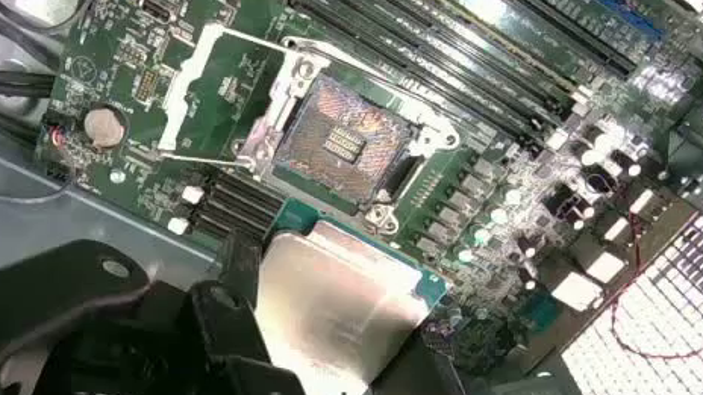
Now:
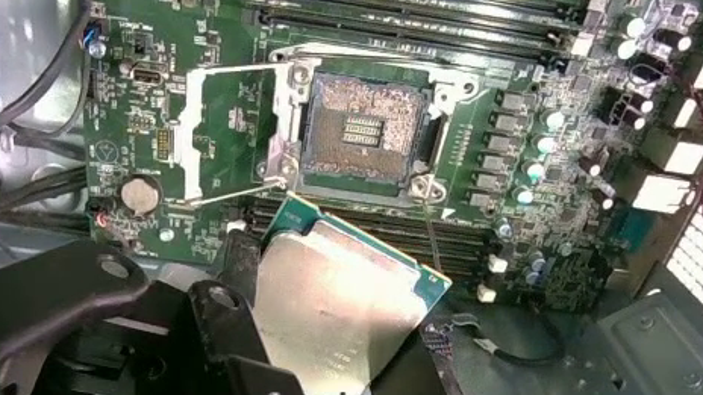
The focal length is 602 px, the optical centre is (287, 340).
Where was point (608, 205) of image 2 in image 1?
[530, 286]
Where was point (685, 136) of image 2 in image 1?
[610, 249]
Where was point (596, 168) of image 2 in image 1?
[531, 251]
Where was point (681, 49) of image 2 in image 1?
[630, 173]
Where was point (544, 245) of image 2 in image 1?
[465, 304]
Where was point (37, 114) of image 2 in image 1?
[19, 3]
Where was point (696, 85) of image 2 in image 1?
[631, 209]
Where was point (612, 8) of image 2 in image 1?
[589, 117]
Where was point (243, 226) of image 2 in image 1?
[199, 195]
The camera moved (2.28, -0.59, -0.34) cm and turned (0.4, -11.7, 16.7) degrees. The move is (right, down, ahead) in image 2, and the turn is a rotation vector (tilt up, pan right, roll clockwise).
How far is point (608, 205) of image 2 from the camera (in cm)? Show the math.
In image 1: (530, 286)
Lens distortion: small
With the camera's turn undone = (530, 286) rotated by (-0.4, 11.7, -16.7) degrees = (656, 191)
Parallax in x = 656 - 608 = 48 px
Pixels from centre = 656 - 287 = 369 px
Depth = (focal length * move right - pixels from centre * move ahead) / parallax = (602 * 2.28 - 369 * (-0.34)) / 48 = (1372.56 - (-125.46)) / 48 = 1498.02 / 48 = 31.2 cm
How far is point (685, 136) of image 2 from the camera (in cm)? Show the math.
In image 1: (610, 249)
Lens distortion: small
With the camera's turn undone = (610, 249) rotated by (-0.4, 11.7, -16.7) degrees = (740, 120)
Parallax in x = 740 - 685 = 55 px
Pixels from centre = 740 - 287 = 453 px
Depth = (focal length * move right - pixels from centre * move ahead) / parallax = (602 * 2.28 - 453 * (-0.34)) / 55 = (1372.56 - (-154.02)) / 55 = 1526.58 / 55 = 27.8 cm
